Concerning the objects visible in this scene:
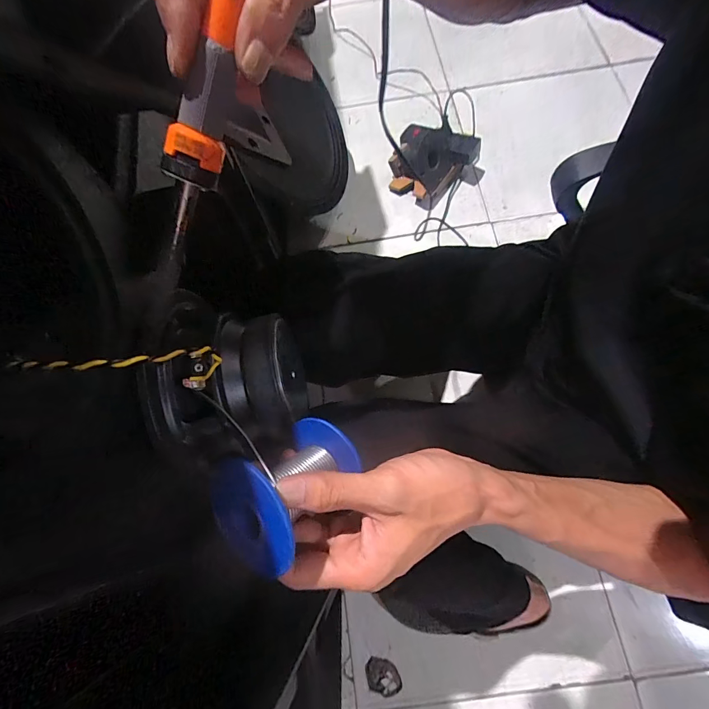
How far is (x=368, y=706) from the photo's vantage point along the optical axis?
53.7 centimetres

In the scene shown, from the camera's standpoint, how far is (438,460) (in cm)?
22.1

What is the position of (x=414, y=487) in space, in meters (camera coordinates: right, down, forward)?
(0.032, 0.071, 0.199)

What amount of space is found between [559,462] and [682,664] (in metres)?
0.424

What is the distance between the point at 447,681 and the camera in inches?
21.52

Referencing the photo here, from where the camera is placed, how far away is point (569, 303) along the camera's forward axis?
37.8 centimetres

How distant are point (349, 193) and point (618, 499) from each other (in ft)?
2.512

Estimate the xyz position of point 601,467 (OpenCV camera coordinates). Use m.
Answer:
(0.244, 0.112, 0.368)

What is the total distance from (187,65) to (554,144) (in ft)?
3.521

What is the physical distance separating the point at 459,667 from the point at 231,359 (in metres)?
0.594

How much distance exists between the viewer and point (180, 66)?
0.514 ft

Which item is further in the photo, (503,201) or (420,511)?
(503,201)

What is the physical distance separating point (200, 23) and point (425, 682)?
75.5 cm

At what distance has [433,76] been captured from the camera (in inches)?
34.42

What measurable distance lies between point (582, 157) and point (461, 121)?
444mm

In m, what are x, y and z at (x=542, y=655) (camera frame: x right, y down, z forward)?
(0.276, 0.441, 0.545)

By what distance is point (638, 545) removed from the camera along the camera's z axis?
26.3cm

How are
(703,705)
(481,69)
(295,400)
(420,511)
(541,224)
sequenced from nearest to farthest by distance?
(420,511), (295,400), (703,705), (541,224), (481,69)

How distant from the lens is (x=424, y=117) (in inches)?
35.98

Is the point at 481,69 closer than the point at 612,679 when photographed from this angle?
No

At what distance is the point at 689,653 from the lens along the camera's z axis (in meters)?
0.522

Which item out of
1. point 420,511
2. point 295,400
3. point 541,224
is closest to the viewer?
point 420,511

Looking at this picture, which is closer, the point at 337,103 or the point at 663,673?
the point at 663,673
